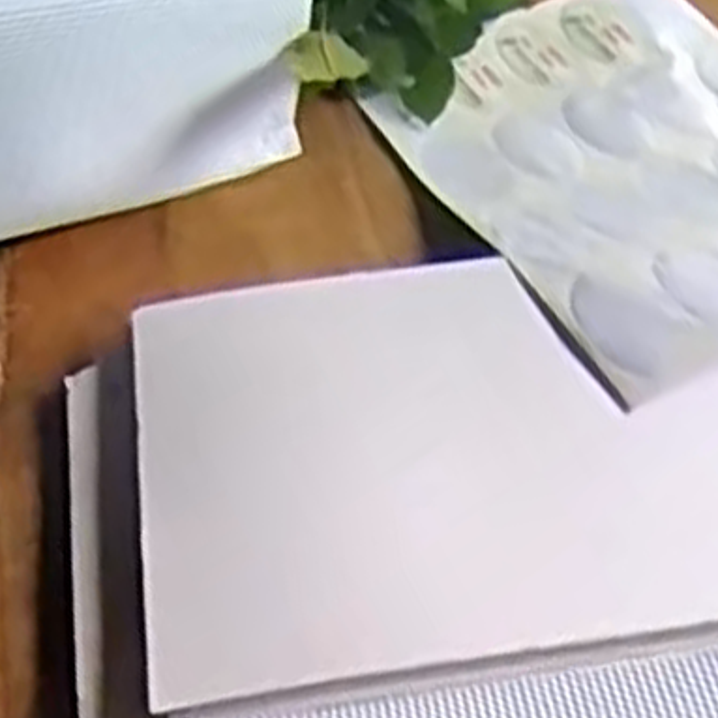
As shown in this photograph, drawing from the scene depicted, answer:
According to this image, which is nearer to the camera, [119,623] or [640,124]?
[119,623]

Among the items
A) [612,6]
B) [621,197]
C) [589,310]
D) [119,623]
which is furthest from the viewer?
[612,6]

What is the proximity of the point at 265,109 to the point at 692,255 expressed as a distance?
0.232 m

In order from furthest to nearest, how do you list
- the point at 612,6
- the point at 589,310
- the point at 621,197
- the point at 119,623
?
the point at 612,6 → the point at 621,197 → the point at 589,310 → the point at 119,623

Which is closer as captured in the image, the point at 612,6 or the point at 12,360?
the point at 12,360

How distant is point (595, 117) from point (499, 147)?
0.059 meters

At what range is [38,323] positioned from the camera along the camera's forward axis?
69.4cm

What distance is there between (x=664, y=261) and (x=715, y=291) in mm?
31

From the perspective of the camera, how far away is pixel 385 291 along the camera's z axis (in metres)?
0.647

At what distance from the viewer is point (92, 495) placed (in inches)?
24.08

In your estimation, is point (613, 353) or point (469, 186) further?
point (469, 186)

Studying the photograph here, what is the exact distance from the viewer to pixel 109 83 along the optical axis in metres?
0.687

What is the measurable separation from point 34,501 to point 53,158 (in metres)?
0.174

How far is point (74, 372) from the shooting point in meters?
0.655

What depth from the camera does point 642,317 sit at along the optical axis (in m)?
0.624

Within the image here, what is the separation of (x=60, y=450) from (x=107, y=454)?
22mm

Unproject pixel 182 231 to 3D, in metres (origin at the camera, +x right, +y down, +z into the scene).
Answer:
(-0.089, -0.064, 0.718)

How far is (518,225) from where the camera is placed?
26.96 inches

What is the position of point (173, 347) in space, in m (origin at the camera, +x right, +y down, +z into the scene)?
(-0.084, -0.005, 0.648)

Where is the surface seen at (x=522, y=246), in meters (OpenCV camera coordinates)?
(0.077, -0.053, 0.668)

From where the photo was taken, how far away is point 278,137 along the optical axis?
0.747 meters

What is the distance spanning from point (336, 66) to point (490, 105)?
0.123m

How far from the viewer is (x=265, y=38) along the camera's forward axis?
0.711 meters
